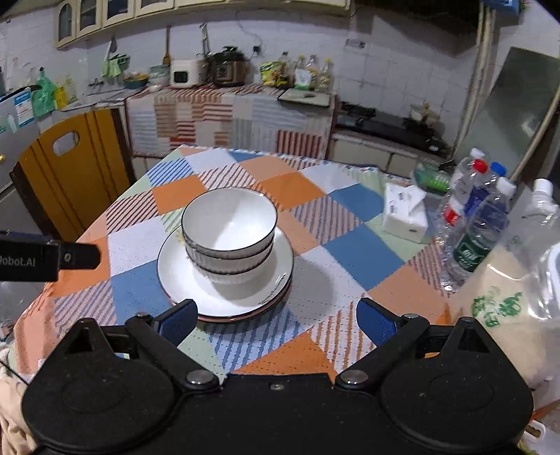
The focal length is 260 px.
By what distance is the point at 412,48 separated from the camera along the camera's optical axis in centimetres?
115.4

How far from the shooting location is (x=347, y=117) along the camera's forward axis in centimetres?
131.2

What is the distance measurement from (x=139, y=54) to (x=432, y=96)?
7.192 ft

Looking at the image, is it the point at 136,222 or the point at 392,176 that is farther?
the point at 392,176

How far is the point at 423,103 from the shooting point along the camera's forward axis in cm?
139.2

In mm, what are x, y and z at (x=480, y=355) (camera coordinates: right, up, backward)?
(60, -33, -53)

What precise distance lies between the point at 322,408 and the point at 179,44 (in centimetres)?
210.5

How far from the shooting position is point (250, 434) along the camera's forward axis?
0.040 meters

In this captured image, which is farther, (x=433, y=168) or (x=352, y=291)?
(x=433, y=168)

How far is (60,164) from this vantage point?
499mm

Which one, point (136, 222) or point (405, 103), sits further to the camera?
point (405, 103)

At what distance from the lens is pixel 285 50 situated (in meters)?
1.358

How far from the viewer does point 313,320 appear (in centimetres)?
35.5

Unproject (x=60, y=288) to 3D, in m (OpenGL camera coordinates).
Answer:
(-0.387, -0.081, -0.343)

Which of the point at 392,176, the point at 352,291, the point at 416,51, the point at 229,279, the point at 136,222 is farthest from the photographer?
the point at 416,51

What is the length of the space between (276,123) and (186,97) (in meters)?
0.566

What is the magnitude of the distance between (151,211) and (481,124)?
133.6 cm

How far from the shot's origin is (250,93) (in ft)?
4.243

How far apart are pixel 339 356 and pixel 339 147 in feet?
4.196

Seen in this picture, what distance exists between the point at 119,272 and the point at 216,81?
1.484 meters

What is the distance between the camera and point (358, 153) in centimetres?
135.7

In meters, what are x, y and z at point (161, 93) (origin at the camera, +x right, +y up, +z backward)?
(-0.720, 0.943, -1.329)

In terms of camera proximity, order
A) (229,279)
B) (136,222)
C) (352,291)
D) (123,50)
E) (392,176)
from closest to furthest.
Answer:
(229,279)
(352,291)
(136,222)
(392,176)
(123,50)
